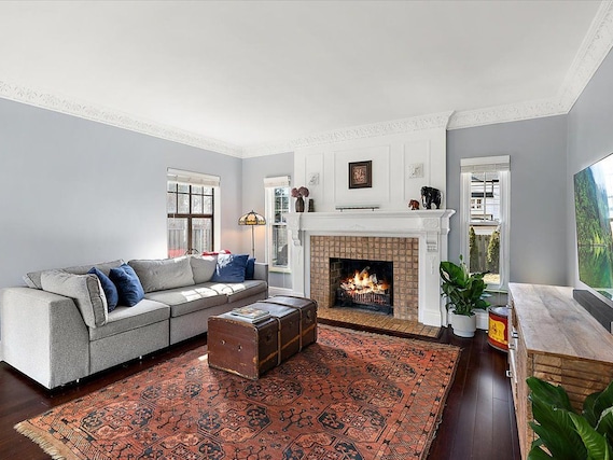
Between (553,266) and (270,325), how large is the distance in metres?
3.21

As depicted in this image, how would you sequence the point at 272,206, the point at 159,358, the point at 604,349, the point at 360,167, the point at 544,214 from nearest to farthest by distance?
the point at 604,349 → the point at 159,358 → the point at 544,214 → the point at 360,167 → the point at 272,206

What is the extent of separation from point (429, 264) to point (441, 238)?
14.2 inches

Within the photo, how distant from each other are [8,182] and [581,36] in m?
4.96

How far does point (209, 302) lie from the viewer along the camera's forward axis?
3.75 meters

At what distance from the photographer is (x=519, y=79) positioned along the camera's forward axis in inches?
130

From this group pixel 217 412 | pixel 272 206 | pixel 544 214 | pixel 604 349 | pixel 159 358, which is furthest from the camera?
pixel 272 206

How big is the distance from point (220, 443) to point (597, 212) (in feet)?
8.73

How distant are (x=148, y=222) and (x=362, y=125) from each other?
3207mm

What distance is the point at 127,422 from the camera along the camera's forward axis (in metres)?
2.11

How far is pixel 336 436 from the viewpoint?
2.03m

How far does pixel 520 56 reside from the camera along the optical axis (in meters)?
2.84

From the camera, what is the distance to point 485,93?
3.62 m

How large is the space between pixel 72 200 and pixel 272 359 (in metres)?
2.77

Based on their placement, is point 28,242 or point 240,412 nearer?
point 240,412

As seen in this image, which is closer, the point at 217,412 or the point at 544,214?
the point at 217,412

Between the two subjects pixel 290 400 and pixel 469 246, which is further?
pixel 469 246

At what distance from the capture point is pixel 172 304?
340 centimetres

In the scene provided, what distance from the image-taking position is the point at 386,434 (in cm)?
206

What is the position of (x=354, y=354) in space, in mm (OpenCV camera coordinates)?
(464, 1209, 3266)

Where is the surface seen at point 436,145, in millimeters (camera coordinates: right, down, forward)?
(1652, -1071, 4342)

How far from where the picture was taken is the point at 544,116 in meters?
3.85

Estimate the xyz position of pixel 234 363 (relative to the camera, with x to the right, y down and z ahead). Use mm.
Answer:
(-615, 1131, 2815)
